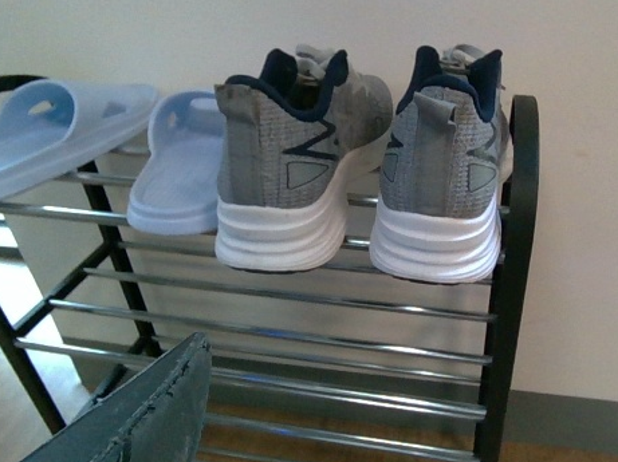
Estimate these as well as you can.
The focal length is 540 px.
How much left-right adjustment before the fingers are lined up with the grey sneaker located at (x=306, y=125)? (in cm)
Answer:
5.8 to the left
Along the direction of approach, how far does the grey sneaker located at (x=306, y=125) lie ahead of the tips? (in cm)
Answer:
23.1
